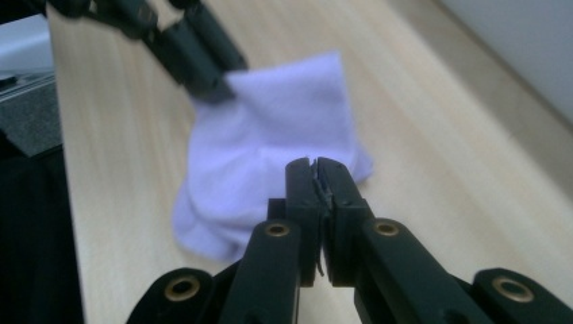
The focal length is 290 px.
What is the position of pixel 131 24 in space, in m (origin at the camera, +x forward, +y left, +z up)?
(0.112, 0.059, 0.053)

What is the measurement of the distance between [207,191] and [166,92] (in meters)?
0.099

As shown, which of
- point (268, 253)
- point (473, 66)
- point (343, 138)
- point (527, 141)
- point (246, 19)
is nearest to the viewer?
point (268, 253)

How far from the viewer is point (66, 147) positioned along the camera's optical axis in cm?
17.3

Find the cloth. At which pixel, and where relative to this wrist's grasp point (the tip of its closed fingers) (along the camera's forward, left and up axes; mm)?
(270, 147), offset (16, 15, 13)

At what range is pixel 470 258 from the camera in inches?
5.29

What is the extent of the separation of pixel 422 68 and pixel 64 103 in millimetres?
231

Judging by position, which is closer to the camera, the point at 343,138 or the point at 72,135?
the point at 343,138

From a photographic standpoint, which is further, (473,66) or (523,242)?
(473,66)

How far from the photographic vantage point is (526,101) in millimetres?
170

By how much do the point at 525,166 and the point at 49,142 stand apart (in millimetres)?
1199

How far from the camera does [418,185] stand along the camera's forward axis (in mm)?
151

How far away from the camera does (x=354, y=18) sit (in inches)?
8.30

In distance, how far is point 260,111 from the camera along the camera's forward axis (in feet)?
0.414

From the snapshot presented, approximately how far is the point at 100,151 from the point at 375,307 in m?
0.172

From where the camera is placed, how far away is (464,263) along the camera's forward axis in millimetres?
133

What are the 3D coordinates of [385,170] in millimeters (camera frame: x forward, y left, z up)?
(156, -53, -5)

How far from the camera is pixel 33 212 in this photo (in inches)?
9.38
